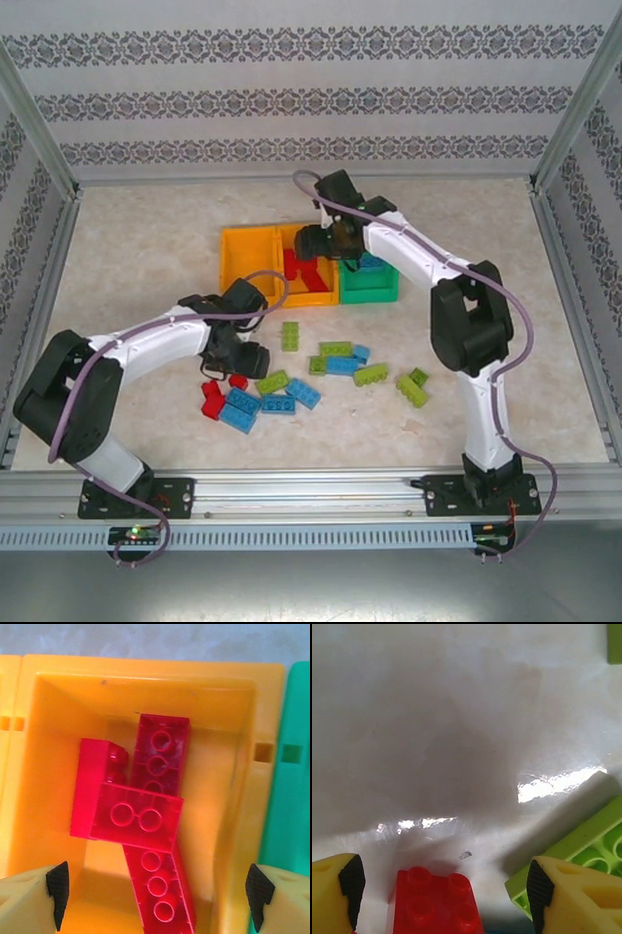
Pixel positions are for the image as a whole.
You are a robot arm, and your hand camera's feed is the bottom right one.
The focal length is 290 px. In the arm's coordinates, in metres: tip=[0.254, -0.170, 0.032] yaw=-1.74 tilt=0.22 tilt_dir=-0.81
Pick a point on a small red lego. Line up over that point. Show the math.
Small red lego: pixel (437, 904)
Spot straight below the gripper: (438, 836)
Offset right in the picture ≈ -0.003 m
Offset up in the picture ≈ -0.013 m
Picture right, in the arm's axes = (cos(yaw), sin(yaw)) = (cos(-1.74), sin(-1.74)) = (-0.168, -0.986)
Picture up, in the arm's axes = (-sin(yaw), cos(yaw)) = (0.986, -0.168)
Move = offset right × picture right + offset up × picture up = -0.003 × (-0.168, -0.986) + (-0.013) × (0.986, -0.168) = (-0.012, 0.005) m
New position = tip + move = (0.254, -0.170) + (-0.012, 0.005) = (0.242, -0.165) m
Distance to move = √((-0.012)² + 0.005²) = 0.013 m
Lined up before moving (within 0.02 m)? 0.013 < 0.02, so yes
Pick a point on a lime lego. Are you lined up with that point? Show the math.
Lime lego: pixel (610, 842)
Spot straight below the gripper: (438, 836)
Offset right in the picture ≈ 0.065 m
Offset up in the picture ≈ 0.001 m
Picture right, in the arm's axes = (cos(yaw), sin(yaw)) = (cos(-1.74), sin(-1.74)) = (-0.168, -0.986)
Picture up, in the arm's axes = (-sin(yaw), cos(yaw)) = (0.986, -0.168)
Move = offset right × picture right + offset up × picture up = 0.065 × (-0.168, -0.986) + 0.001 × (0.986, -0.168) = (-0.010, -0.064) m
New position = tip + move = (0.254, -0.170) + (-0.010, -0.064) = (0.244, -0.234) m
Distance to move = √((-0.010)² + (-0.064)²) = 0.065 m
Lined up (within 0.02 m)? 0.065 ≥ 0.02, so no
